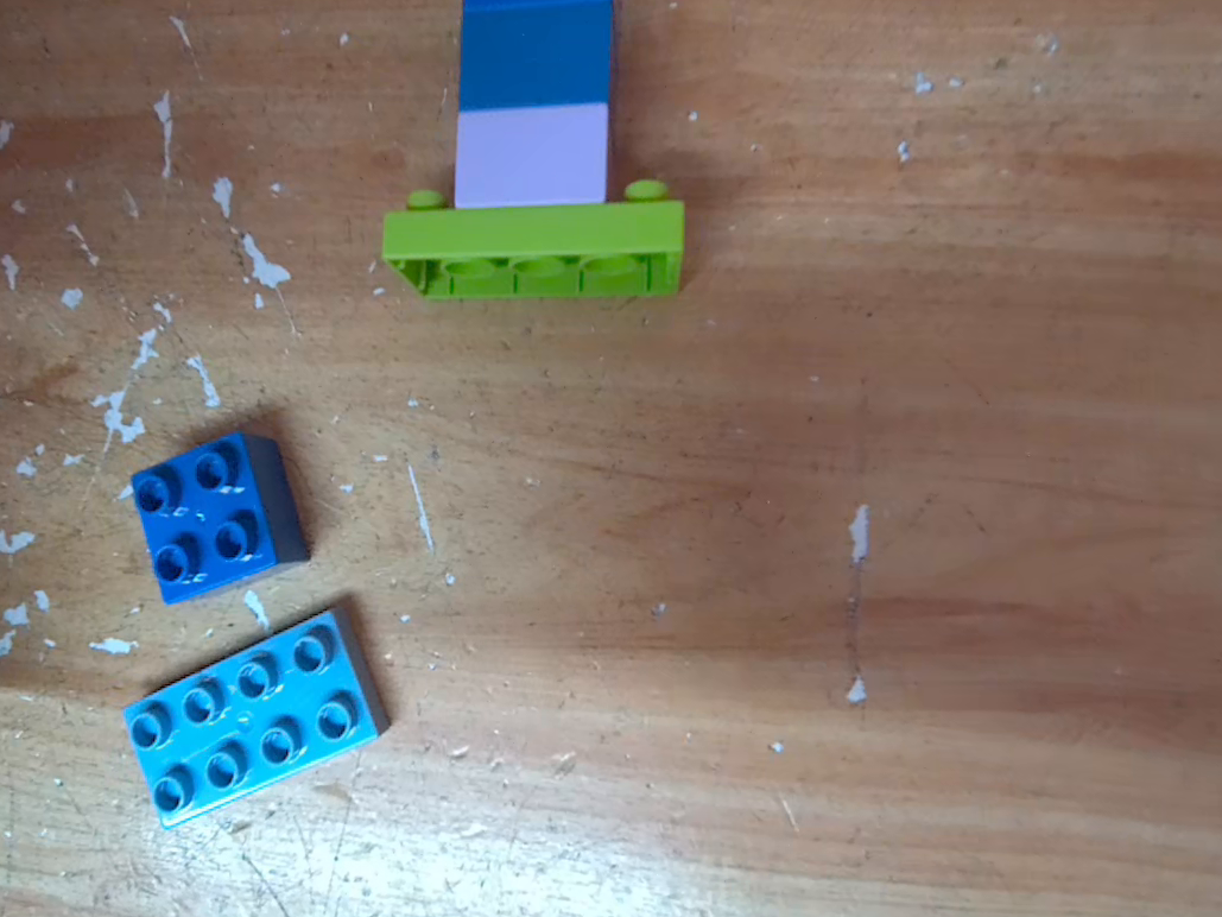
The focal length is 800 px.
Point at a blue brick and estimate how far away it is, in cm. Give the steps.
Location: (215, 513)
Opposite edges: (146, 539), (291, 489)
Apparent size = √((291 − 146)² + (539 − 489)²) = 153 px
True size ≈ 3.7 cm
Depth = focal length × true size / apparent size = 800 × 3.7 / 153 = 19.3 cm
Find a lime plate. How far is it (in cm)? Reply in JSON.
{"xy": [531, 250], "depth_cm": 16.8}
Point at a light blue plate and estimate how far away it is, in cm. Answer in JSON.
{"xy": [255, 713], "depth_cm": 20.2}
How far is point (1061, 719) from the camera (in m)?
0.18
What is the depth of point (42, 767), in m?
0.23
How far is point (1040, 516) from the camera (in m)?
0.18
